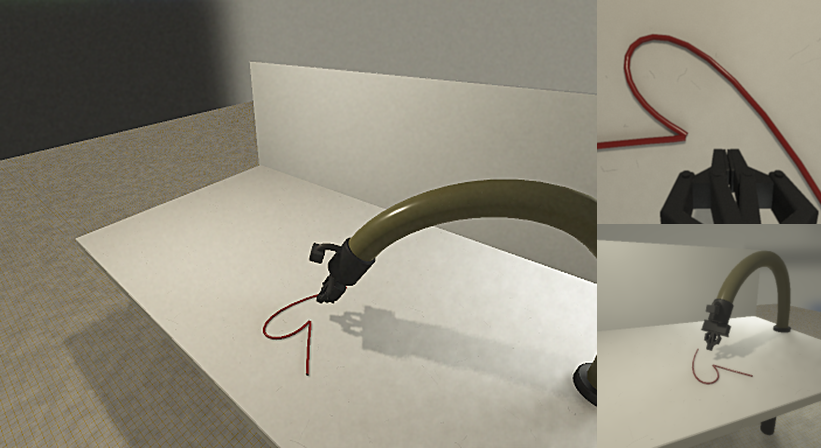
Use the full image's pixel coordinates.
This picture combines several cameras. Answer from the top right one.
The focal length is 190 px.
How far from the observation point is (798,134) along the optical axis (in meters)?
0.175

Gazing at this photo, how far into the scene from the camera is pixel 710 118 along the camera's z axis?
17.5 cm

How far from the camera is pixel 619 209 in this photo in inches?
6.21

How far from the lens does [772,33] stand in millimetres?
194

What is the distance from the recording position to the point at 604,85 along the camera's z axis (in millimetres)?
177

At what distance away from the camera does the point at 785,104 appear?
18.0 centimetres

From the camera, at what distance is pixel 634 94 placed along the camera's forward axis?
171 mm

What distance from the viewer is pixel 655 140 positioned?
163mm
